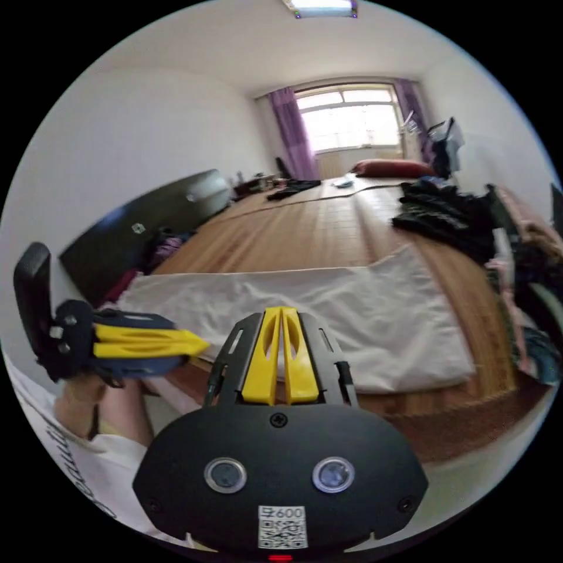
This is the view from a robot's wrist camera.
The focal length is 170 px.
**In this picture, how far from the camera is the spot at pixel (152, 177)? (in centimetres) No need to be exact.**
219 centimetres

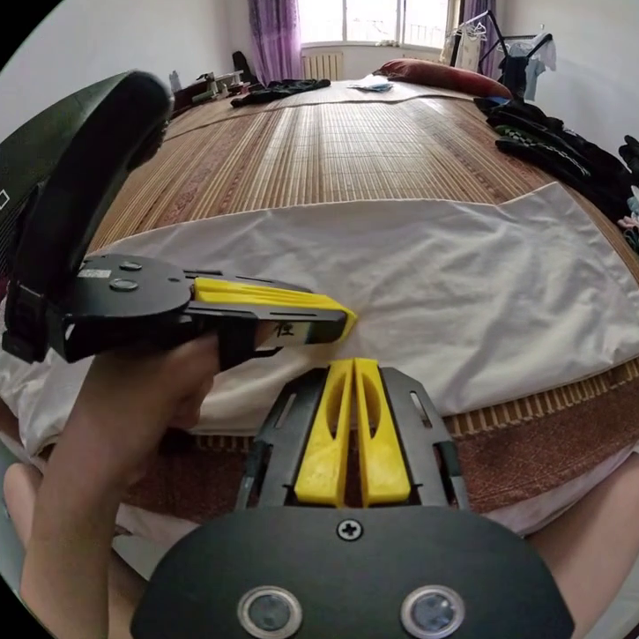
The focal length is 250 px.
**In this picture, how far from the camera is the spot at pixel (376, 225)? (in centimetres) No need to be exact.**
53 centimetres

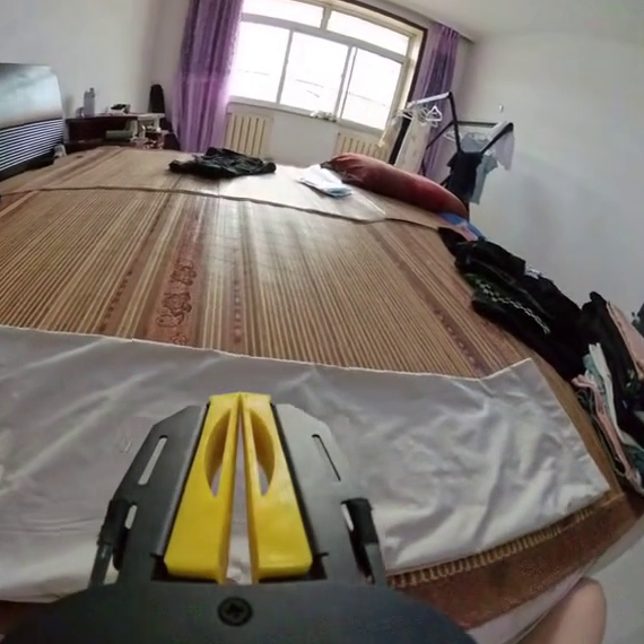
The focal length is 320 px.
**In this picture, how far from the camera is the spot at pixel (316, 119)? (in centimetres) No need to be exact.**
696 centimetres

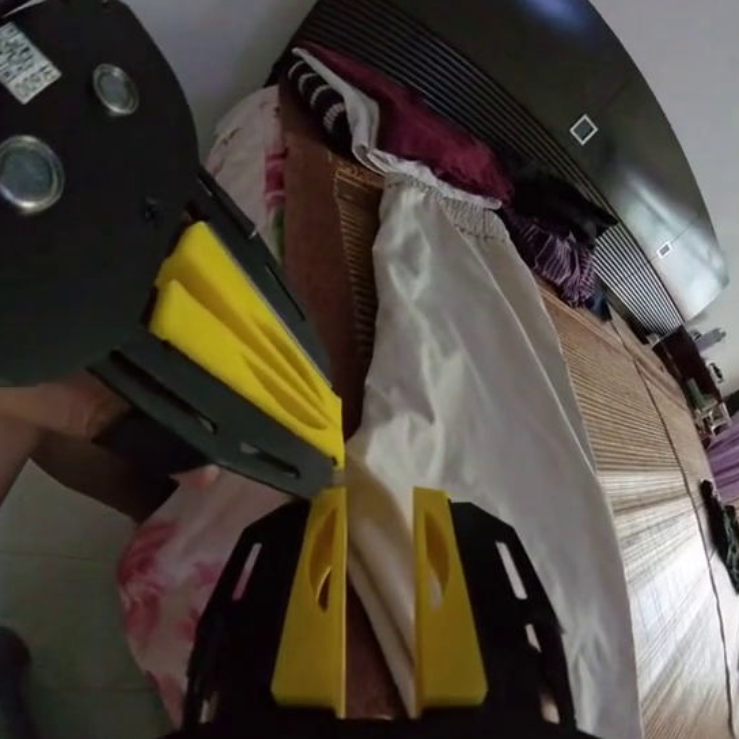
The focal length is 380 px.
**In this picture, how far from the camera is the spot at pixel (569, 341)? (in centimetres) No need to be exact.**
124 centimetres

